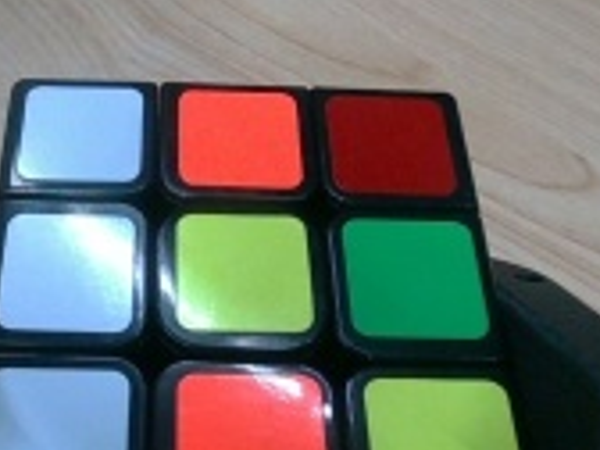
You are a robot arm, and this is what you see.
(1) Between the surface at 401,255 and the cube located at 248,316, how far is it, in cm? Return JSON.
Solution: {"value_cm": 1.6}
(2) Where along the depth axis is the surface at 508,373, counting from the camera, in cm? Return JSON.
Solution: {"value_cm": 7.6}
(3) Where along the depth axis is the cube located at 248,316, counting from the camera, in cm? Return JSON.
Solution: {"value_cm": 7.0}
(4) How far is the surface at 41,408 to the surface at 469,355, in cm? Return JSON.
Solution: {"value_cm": 3.8}
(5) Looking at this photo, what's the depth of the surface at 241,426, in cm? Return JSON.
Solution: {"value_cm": 6.4}
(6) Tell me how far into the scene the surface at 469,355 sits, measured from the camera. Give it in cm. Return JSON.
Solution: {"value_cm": 7.2}
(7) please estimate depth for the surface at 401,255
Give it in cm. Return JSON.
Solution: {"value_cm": 7.6}
